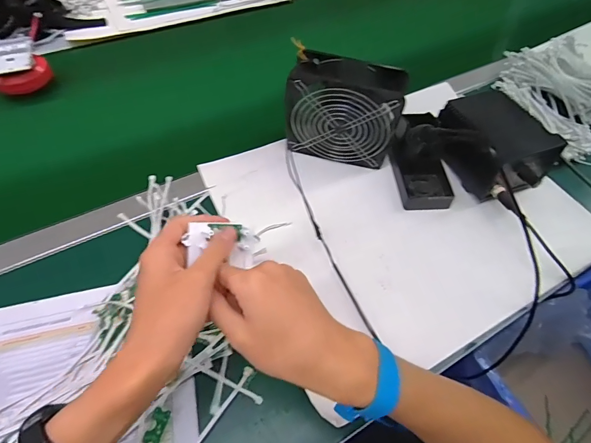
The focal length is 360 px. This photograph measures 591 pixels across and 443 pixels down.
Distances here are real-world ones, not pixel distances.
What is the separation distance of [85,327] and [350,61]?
1.456 feet

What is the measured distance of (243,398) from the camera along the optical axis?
385mm

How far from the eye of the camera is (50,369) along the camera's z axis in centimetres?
39.9

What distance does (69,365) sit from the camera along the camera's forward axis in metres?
0.40

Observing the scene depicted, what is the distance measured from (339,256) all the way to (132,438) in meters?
0.33

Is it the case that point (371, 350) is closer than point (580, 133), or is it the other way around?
point (371, 350)

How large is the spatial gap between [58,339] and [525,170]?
2.012 ft

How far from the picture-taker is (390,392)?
11.11 inches

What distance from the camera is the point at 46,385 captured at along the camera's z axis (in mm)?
391

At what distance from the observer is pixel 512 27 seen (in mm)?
1070

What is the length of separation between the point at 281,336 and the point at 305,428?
155 millimetres

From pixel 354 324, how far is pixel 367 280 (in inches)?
4.34

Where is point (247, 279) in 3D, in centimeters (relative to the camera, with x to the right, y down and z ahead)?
(-3.5, 4.3, 28.0)

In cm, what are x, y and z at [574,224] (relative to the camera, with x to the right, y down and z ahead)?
(42.1, 0.4, 52.7)

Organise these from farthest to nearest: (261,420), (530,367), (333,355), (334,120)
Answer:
1. (530,367)
2. (334,120)
3. (261,420)
4. (333,355)

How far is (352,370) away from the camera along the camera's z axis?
0.27m

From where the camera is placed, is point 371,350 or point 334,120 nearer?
point 371,350

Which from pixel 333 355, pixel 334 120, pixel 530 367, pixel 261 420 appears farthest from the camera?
pixel 530 367

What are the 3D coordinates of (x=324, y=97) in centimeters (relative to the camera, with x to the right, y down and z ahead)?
(3.8, -16.0, 45.7)

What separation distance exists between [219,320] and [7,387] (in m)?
0.26

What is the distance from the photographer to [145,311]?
27.0 cm

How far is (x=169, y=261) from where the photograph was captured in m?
0.30

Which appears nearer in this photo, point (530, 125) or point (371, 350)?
point (371, 350)
